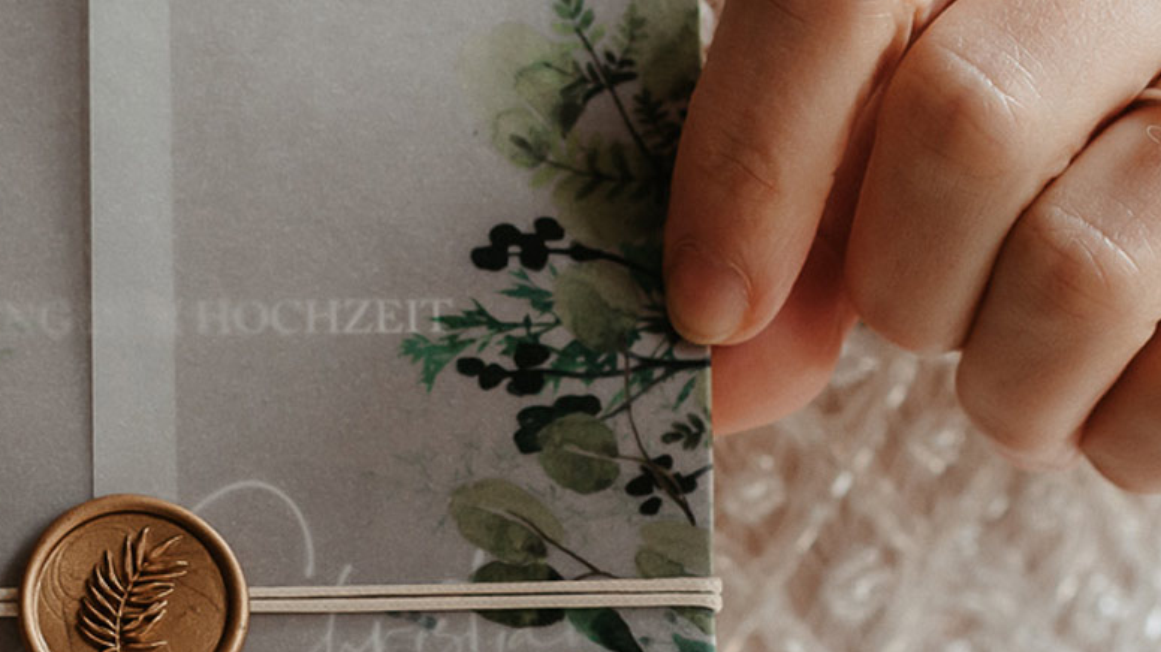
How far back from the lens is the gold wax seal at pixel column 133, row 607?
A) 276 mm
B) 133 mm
A
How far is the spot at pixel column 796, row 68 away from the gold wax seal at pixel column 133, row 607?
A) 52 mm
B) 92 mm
B
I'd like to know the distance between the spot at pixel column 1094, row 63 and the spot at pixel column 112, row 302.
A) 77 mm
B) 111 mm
B
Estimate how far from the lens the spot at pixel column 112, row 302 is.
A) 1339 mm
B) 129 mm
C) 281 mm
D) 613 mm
C
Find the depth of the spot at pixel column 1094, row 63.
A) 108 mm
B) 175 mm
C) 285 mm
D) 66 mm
C
